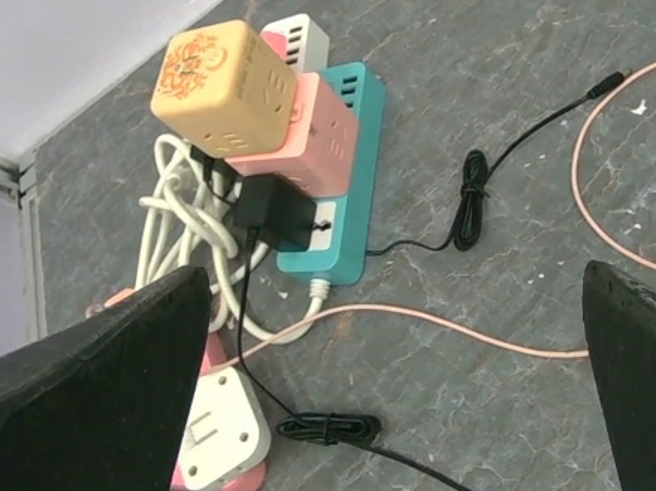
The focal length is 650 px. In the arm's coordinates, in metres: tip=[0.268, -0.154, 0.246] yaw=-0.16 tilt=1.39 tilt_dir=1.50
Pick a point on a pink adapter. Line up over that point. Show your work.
Pink adapter: at (319, 130)
Spot straight below the gripper: (596, 419)
Offset right in the picture ≈ -0.125 m
Offset up in the picture ≈ 0.167 m
Picture right, in the arm's axes = (cos(yaw), sin(yaw)) = (cos(-0.16), sin(-0.16)) = (0.987, -0.159)
Picture up, in the arm's axes = (-sin(yaw), cos(yaw)) = (0.159, 0.987)
Move = offset right · picture right + offset up · picture up = -0.125 · (0.987, -0.159) + 0.167 · (0.159, 0.987) = (-0.097, 0.185) m
Goal = tip + move = (0.268, -0.154) + (-0.097, 0.185) = (0.171, 0.031) m
Distance to move = √((-0.097)² + 0.185²) = 0.209 m
Lined up already (within 0.02 m)? 0.209 ≥ 0.02, so no
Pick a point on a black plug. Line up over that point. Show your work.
Black plug: at (272, 211)
Spot straight below the gripper: (596, 419)
Offset right in the picture ≈ -0.162 m
Offset up in the picture ≈ 0.124 m
Picture right, in the arm's axes = (cos(yaw), sin(yaw)) = (cos(-0.16), sin(-0.16)) = (0.987, -0.159)
Picture up, in the arm's axes = (-sin(yaw), cos(yaw)) = (0.159, 0.987)
Move = offset right · picture right + offset up · picture up = -0.162 · (0.987, -0.159) + 0.124 · (0.159, 0.987) = (-0.140, 0.148) m
Goal = tip + move = (0.268, -0.154) + (-0.140, 0.148) = (0.128, -0.006) m
Distance to move = √((-0.140)² + 0.148²) = 0.204 m
Lined up already (within 0.02 m)? 0.204 ≥ 0.02, so no
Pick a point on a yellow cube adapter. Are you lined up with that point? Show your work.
Yellow cube adapter: at (223, 87)
Spot straight below the gripper: (596, 419)
Offset right in the picture ≈ -0.139 m
Offset up in the picture ≈ 0.157 m
Picture right, in the arm's axes = (cos(yaw), sin(yaw)) = (cos(-0.16), sin(-0.16)) = (0.987, -0.159)
Picture up, in the arm's axes = (-sin(yaw), cos(yaw)) = (0.159, 0.987)
Move = offset right · picture right + offset up · picture up = -0.139 · (0.987, -0.159) + 0.157 · (0.159, 0.987) = (-0.112, 0.177) m
Goal = tip + move = (0.268, -0.154) + (-0.112, 0.177) = (0.156, 0.023) m
Distance to move = √((-0.112)² + 0.177²) = 0.209 m
Lined up (within 0.02 m)? 0.209 ≥ 0.02, so no
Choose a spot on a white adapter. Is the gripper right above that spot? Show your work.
White adapter: at (301, 38)
Spot straight below the gripper: (596, 419)
Offset right in the picture ≈ -0.179 m
Offset up in the picture ≈ 0.298 m
Picture right, in the arm's axes = (cos(yaw), sin(yaw)) = (cos(-0.16), sin(-0.16)) = (0.987, -0.159)
Picture up, in the arm's axes = (-sin(yaw), cos(yaw)) = (0.159, 0.987)
Move = offset right · picture right + offset up · picture up = -0.179 · (0.987, -0.159) + 0.298 · (0.159, 0.987) = (-0.129, 0.323) m
Goal = tip + move = (0.268, -0.154) + (-0.129, 0.323) = (0.139, 0.169) m
Distance to move = √((-0.129)² + 0.323²) = 0.348 m
Lined up (within 0.02 m)? 0.348 ≥ 0.02, so no
